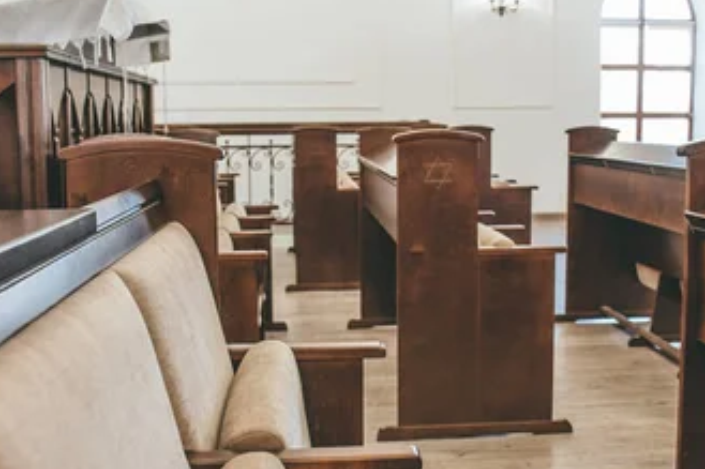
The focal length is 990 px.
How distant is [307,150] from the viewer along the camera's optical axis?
6.01 metres

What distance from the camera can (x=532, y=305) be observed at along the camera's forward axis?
3.44 metres

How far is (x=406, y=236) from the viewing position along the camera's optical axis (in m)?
3.34

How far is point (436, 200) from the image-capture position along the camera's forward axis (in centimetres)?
333

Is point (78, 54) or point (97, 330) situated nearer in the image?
point (97, 330)

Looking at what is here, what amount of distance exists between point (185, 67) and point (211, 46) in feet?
1.02

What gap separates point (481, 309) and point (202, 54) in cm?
642

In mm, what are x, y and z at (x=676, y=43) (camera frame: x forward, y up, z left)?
(10105, 1972, -3345)

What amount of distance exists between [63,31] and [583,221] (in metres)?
2.90

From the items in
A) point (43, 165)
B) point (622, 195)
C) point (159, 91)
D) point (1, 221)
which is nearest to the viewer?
point (1, 221)

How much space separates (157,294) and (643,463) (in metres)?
2.09

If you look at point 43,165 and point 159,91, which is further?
point 159,91

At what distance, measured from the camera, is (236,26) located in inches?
364

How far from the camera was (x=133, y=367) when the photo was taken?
3.90 feet

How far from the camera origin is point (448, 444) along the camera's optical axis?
3.32m

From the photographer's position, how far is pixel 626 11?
997cm

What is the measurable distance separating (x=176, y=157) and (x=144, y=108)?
3.48 m

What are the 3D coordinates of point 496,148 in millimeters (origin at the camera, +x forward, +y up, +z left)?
(9488, 825, -1384)

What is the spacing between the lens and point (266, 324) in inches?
197

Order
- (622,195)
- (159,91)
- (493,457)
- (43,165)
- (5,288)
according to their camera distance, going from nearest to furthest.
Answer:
(5,288), (43,165), (493,457), (622,195), (159,91)

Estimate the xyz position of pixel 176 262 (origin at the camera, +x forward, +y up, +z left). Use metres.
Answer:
(1.78, -0.05, 0.31)

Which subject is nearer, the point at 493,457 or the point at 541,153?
the point at 493,457

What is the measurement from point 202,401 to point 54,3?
2185 mm
